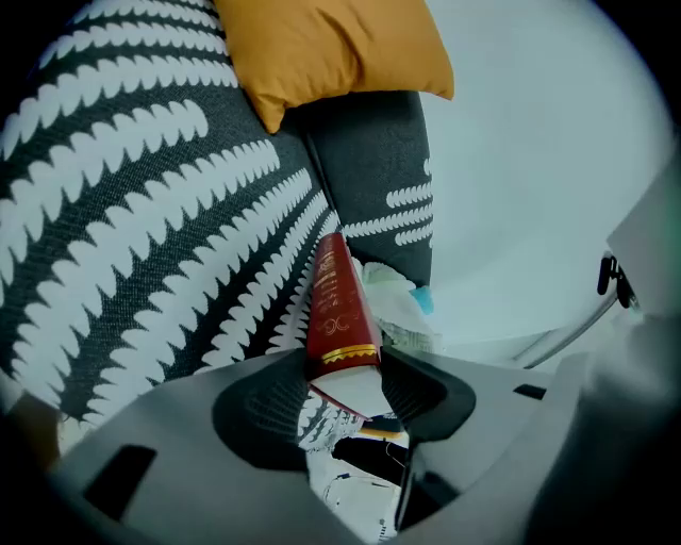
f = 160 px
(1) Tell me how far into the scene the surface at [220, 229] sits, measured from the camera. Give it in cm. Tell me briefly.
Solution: About 12.2 cm.
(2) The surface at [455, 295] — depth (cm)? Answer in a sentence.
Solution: The camera is 68.6 cm from the surface at [455, 295].
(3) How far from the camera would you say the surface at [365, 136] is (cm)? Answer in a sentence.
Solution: I'd estimate 29.2 cm.
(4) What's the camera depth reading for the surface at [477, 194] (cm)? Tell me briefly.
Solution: 37.9 cm from the camera.
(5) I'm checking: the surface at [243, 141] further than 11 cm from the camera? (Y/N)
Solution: Y
